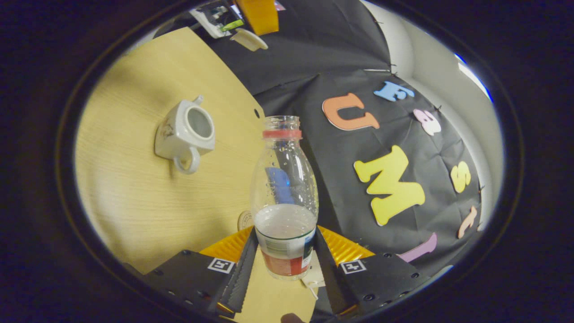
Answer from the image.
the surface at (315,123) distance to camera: 66.9 centimeters
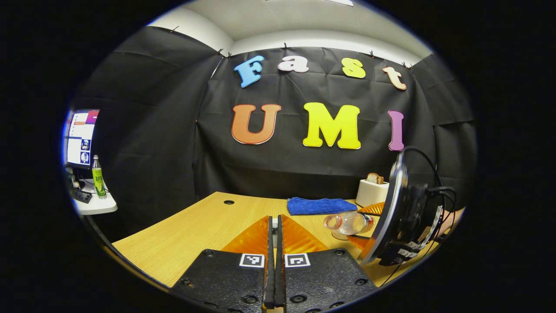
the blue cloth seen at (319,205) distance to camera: 57.0 centimeters
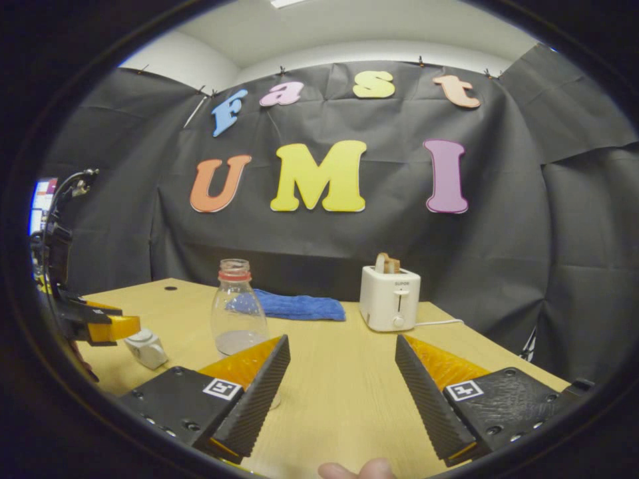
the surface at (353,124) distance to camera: 76.2 centimeters
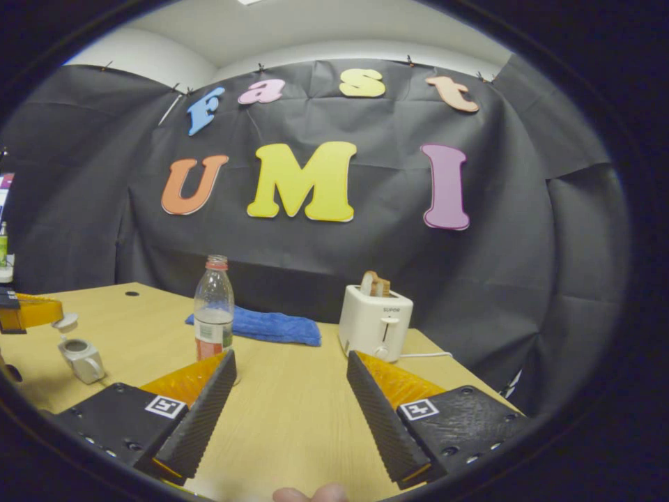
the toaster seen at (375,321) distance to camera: 41.0 centimeters
